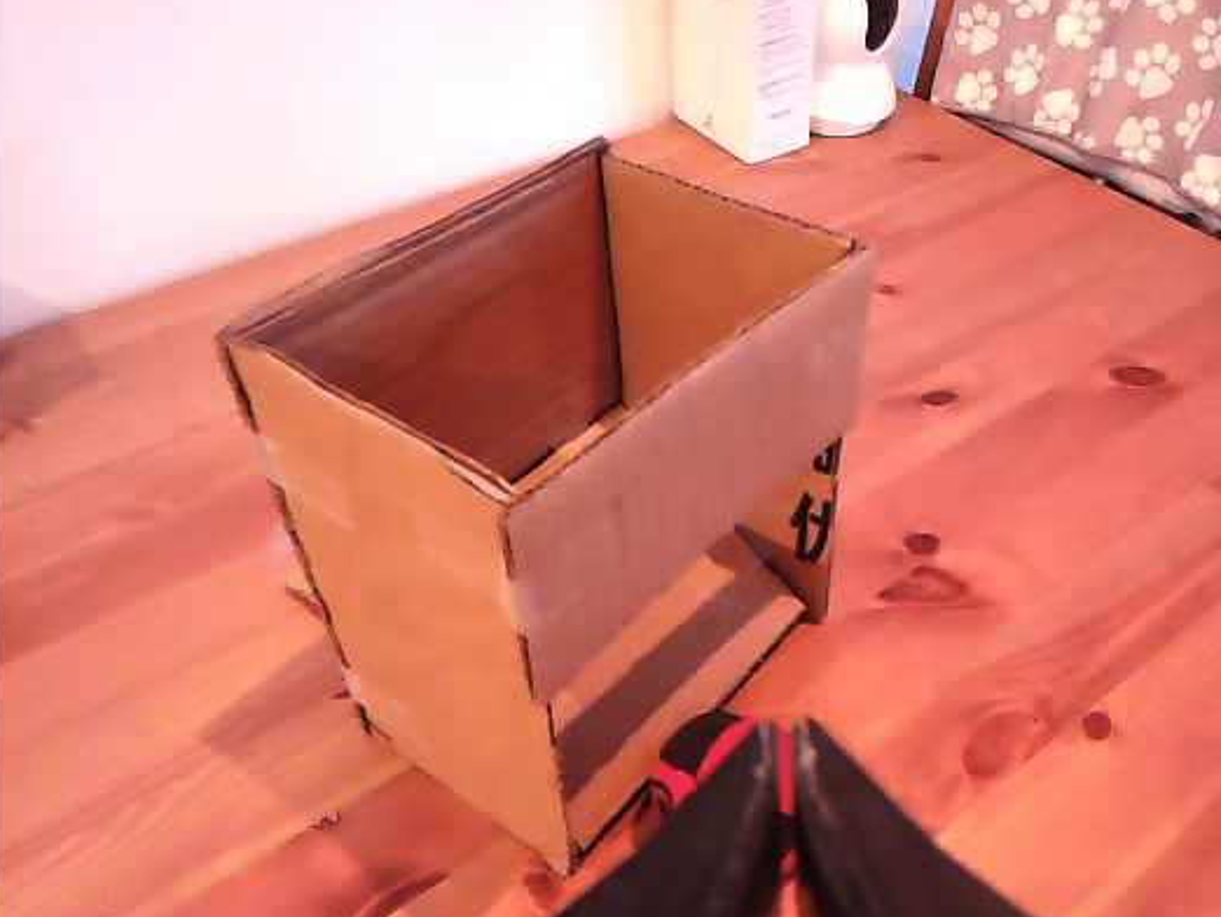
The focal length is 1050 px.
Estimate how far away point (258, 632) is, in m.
0.42
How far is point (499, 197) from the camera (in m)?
0.34
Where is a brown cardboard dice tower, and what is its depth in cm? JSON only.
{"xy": [550, 424], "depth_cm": 40.2}
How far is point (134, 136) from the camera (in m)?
0.54
